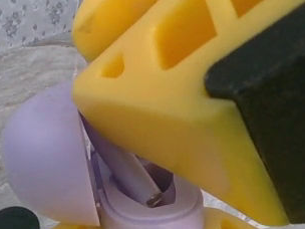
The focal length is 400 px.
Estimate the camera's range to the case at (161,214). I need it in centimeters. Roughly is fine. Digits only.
8
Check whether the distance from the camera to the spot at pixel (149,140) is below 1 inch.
no
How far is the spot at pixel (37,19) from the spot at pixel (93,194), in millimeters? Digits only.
748
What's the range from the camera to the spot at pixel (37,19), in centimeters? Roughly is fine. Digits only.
76
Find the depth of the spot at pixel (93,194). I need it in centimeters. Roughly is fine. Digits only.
7
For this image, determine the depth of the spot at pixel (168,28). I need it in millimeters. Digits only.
58
